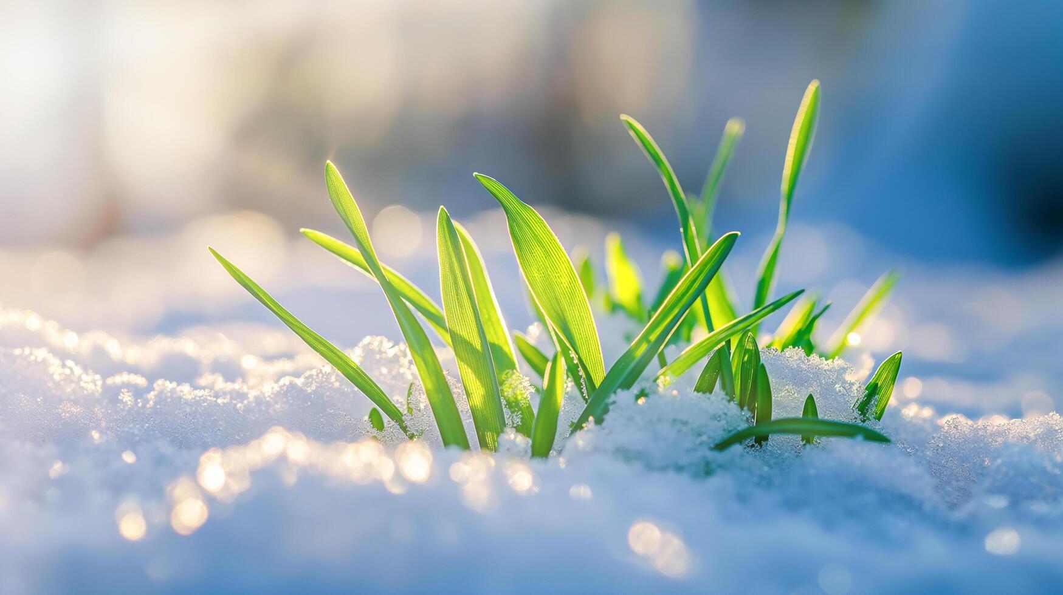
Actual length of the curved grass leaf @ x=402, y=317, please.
roughly 7.0 centimeters
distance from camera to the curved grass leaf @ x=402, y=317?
roughly 19.0 centimeters
